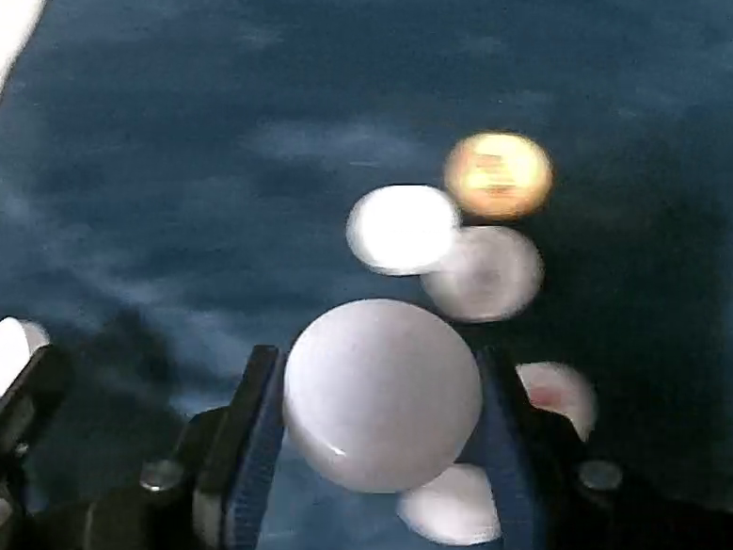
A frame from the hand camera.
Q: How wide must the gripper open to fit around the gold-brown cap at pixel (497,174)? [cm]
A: 4.0 centimeters.
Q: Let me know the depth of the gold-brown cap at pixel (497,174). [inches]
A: 7.6 inches.
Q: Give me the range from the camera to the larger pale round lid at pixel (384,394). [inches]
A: 4.1 inches.
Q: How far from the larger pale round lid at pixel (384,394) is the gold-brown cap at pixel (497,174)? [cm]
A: 10.8 centimeters.
